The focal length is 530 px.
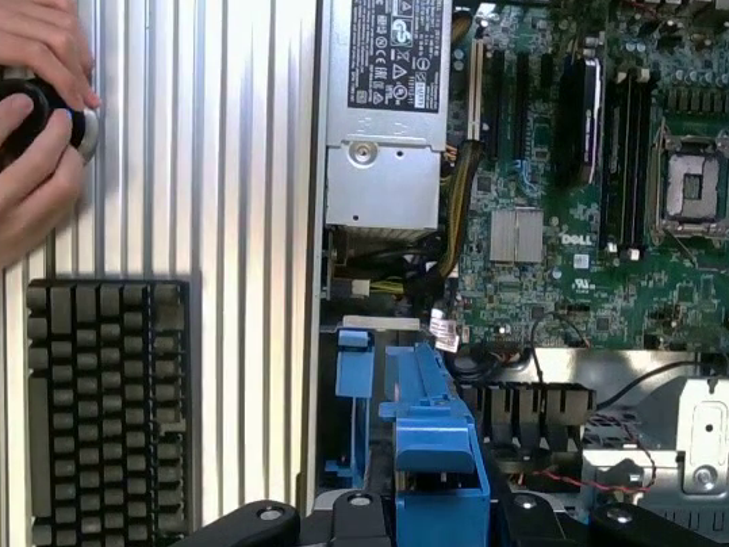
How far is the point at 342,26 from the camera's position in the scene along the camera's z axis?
29.6 cm

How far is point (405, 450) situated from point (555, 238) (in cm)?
37.3

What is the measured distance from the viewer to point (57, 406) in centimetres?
43.6

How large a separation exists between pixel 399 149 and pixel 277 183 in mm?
195

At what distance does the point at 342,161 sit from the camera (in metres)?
0.299

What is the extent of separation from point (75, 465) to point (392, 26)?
16.01 inches

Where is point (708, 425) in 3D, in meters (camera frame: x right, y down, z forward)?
(0.251, 0.111, 0.369)

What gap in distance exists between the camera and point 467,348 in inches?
17.96

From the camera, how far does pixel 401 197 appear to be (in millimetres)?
299

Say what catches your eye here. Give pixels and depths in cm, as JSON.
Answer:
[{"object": "keyboard", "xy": [107, 428], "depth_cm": 43.2}, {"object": "blue drive cage", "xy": [357, 381], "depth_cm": 30.9}]

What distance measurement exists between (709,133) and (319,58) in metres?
0.360

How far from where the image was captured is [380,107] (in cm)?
29.7

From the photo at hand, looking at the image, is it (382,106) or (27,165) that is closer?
(382,106)

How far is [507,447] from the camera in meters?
0.344

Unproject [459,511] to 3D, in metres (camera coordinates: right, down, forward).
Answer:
(0.020, 0.050, 0.109)

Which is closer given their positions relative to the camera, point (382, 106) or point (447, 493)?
point (447, 493)

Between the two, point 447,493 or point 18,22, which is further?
point 18,22

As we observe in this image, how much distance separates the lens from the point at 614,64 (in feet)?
1.471
